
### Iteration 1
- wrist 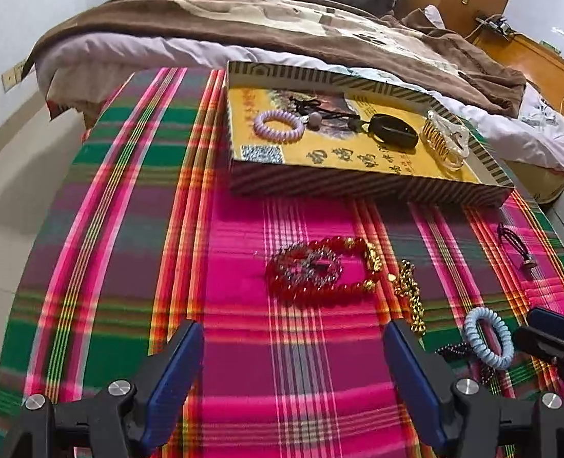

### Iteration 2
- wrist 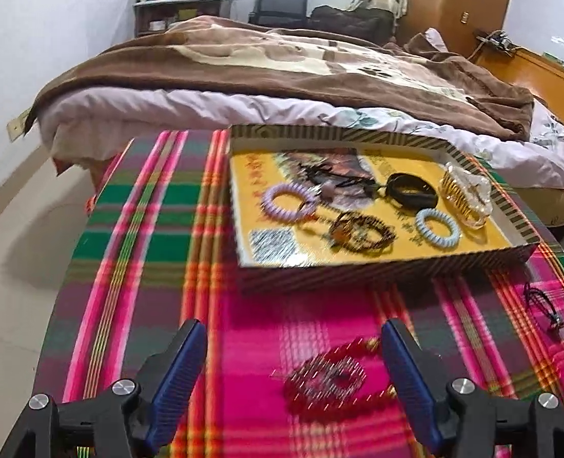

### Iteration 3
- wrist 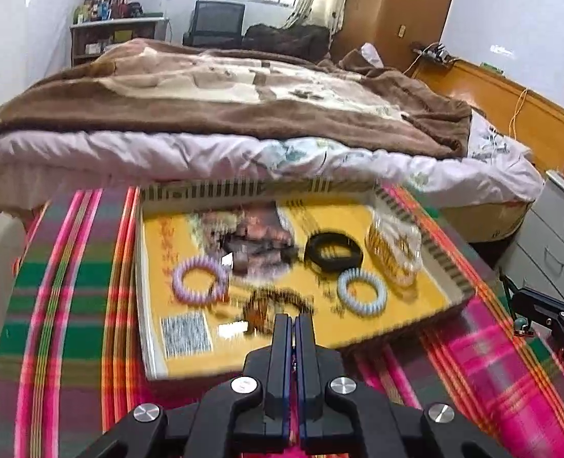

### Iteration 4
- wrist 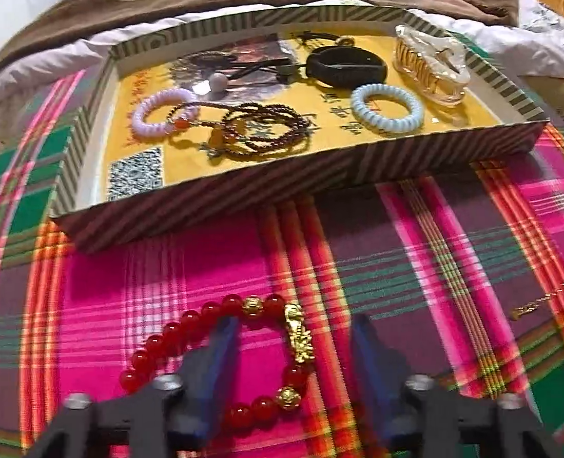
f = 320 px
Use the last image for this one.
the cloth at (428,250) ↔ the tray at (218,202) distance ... 106 millimeters
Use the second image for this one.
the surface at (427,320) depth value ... 227 millimeters
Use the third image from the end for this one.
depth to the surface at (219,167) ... 359 millimeters
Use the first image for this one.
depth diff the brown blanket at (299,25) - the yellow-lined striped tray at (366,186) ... 671 millimeters
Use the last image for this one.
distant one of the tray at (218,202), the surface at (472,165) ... the surface at (472,165)
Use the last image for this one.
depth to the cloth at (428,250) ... 146 millimeters
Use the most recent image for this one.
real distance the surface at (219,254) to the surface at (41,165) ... 186 millimeters
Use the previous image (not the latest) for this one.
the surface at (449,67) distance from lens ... 1706 millimeters
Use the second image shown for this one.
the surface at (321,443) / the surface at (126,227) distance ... 240 millimeters
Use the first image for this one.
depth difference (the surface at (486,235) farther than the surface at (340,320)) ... 89 millimeters
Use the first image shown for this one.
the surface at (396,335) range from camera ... 102 millimeters
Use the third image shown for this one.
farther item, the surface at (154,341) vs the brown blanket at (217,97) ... the brown blanket at (217,97)
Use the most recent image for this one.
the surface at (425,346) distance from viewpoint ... 119 millimeters
